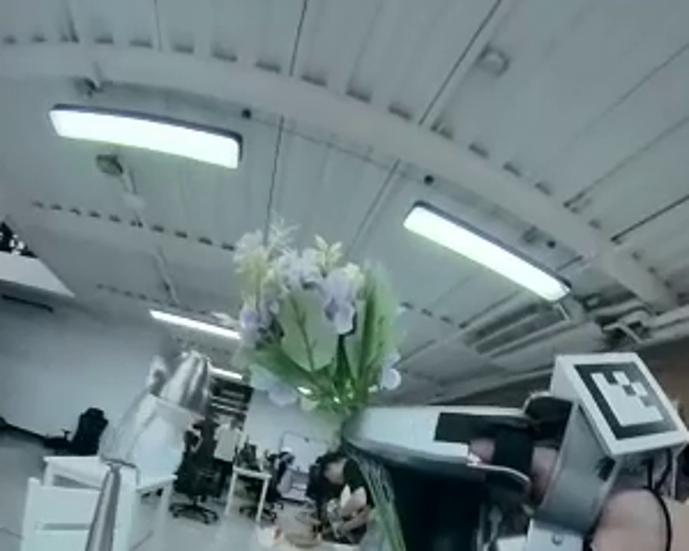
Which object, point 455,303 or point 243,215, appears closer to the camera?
point 243,215

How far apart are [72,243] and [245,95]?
10.931 ft

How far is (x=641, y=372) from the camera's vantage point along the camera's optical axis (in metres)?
0.163

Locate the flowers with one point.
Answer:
(314, 316)

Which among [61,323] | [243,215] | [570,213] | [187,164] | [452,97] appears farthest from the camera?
[61,323]

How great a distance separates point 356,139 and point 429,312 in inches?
88.66

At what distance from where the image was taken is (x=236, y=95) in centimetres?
181.0

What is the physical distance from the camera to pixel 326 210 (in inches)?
108.07

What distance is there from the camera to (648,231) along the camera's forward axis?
1.939 meters

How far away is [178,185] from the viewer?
276.8cm

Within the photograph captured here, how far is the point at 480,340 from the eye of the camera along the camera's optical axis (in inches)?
138.21

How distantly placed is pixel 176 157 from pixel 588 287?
3.292 meters

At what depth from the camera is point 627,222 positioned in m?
1.990

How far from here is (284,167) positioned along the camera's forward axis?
244.1 cm

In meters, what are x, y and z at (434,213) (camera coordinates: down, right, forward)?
(-0.353, 0.488, 1.973)

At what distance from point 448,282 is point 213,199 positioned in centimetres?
211.6

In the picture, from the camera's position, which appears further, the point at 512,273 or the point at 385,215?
the point at 385,215

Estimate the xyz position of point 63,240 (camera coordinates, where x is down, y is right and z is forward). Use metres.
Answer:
(-0.639, -3.321, 3.680)
